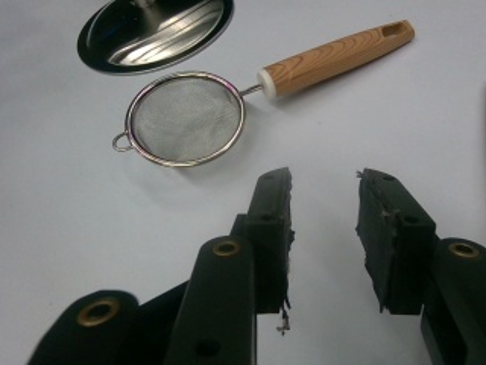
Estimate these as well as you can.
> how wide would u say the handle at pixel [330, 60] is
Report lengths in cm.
2.0cm.
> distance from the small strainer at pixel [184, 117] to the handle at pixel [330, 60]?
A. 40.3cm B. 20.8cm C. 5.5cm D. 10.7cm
D.
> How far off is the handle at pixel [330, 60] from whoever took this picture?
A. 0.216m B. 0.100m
A.
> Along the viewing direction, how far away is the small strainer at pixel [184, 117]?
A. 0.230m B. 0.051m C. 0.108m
A.
